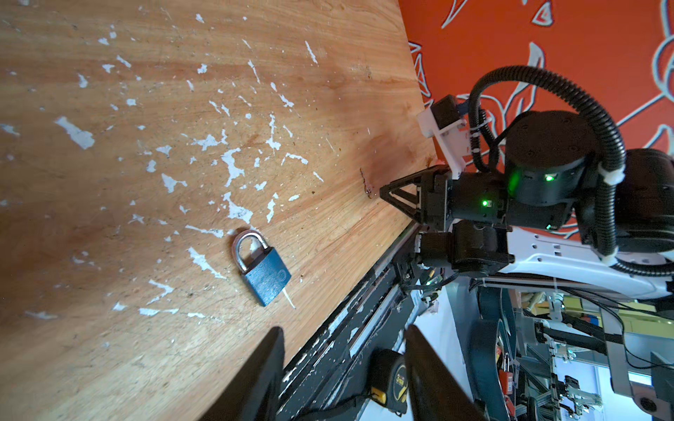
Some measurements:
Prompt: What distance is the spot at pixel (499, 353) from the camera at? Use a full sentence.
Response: The spot at pixel (499, 353) has a depth from the camera of 62.3 cm.

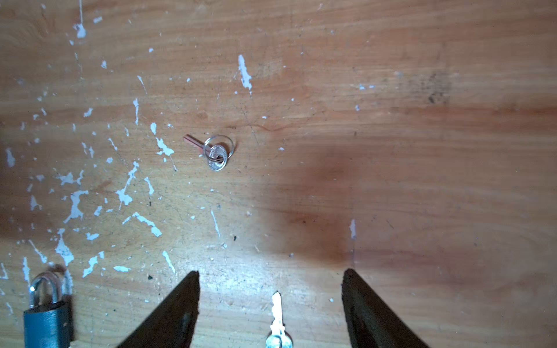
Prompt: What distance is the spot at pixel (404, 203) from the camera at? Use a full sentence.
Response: The spot at pixel (404, 203) has a depth from the camera of 13.4 cm.

